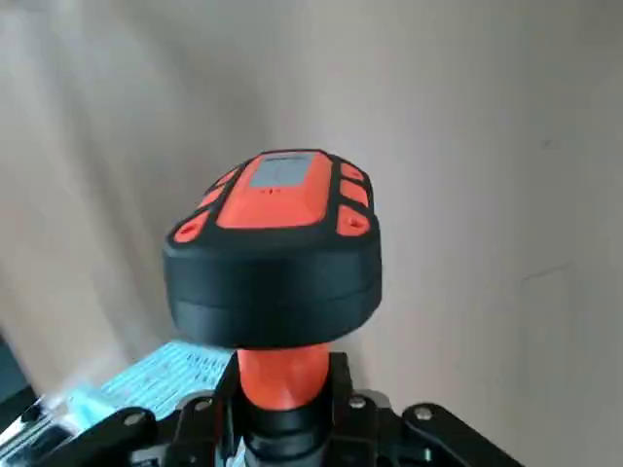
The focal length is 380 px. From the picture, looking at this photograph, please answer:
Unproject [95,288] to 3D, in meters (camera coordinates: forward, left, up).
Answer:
(0.837, 0.485, -0.119)

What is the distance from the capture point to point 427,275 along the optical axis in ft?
1.27

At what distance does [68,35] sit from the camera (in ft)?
1.71

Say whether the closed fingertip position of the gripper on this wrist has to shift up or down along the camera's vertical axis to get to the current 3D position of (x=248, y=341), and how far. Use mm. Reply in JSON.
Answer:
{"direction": "up", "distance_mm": 25}

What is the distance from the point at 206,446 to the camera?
0.272 feet

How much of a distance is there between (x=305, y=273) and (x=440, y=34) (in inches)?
10.69

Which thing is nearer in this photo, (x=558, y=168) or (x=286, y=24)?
(x=558, y=168)

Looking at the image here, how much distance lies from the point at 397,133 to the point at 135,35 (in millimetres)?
351

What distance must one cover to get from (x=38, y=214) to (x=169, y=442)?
3.108 feet

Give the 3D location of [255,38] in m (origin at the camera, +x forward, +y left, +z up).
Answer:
(0.375, 0.057, 0.197)

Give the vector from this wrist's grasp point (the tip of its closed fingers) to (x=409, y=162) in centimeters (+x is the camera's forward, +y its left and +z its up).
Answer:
(19.2, -9.8, 12.1)

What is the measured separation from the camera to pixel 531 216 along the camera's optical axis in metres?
0.31

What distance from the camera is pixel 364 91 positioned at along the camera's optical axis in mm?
341

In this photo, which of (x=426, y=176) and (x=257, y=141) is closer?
(x=426, y=176)

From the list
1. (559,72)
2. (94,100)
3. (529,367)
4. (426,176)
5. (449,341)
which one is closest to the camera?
(559,72)

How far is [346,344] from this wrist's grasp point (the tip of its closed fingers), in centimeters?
35.2

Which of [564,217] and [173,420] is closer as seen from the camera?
[173,420]

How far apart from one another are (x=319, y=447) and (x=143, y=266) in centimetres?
63.4

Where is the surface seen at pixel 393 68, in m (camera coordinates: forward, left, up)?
(0.319, -0.069, 0.142)

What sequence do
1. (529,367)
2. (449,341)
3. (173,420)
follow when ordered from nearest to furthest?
(173,420) < (529,367) < (449,341)

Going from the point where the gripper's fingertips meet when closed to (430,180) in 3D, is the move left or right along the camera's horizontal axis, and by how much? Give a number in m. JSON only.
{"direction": "right", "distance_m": 0.116}

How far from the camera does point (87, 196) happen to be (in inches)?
26.93

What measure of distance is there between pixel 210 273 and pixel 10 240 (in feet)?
3.96

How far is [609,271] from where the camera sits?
29.8 cm

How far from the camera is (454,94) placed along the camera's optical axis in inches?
11.95

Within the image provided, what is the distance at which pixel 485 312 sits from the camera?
0.37 m

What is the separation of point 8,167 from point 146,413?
967 millimetres
